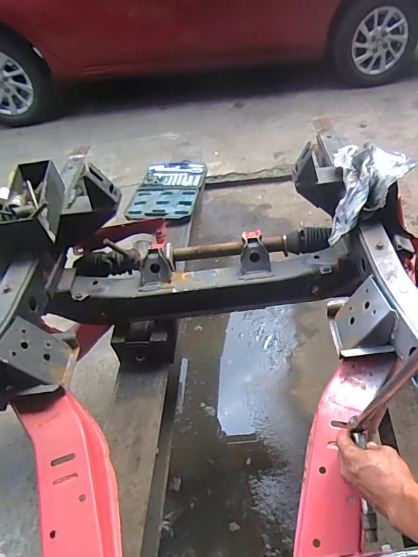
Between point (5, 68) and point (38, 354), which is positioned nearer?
point (38, 354)

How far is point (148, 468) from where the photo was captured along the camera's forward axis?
0.83 m

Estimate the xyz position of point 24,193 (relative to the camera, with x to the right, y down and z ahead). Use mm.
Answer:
(-392, -178, 952)

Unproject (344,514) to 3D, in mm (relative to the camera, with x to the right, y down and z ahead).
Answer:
(194, 341, 525)

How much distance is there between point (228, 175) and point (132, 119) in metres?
0.85

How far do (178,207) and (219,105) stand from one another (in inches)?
59.26

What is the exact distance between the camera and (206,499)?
108.1 cm

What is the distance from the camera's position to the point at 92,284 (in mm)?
971

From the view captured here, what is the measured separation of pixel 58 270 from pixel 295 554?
75.9cm

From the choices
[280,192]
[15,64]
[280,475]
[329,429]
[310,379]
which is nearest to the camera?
[329,429]

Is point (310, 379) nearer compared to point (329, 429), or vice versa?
point (329, 429)

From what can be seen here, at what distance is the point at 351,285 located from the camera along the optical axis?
90.1 centimetres

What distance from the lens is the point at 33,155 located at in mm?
2637

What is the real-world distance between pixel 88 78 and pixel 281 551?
253.7cm

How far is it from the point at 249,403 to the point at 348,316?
0.67 m

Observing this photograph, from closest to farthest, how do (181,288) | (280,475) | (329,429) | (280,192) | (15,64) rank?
(329,429) < (181,288) < (280,475) < (280,192) < (15,64)

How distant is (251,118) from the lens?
253.0 cm

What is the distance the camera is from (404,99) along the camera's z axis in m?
2.37

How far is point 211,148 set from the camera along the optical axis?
7.566ft

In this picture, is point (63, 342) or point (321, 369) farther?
point (321, 369)

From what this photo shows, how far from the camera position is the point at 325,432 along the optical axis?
0.61 meters

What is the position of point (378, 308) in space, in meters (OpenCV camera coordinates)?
(0.290, 0.051, 0.647)

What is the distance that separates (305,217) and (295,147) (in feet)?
1.66
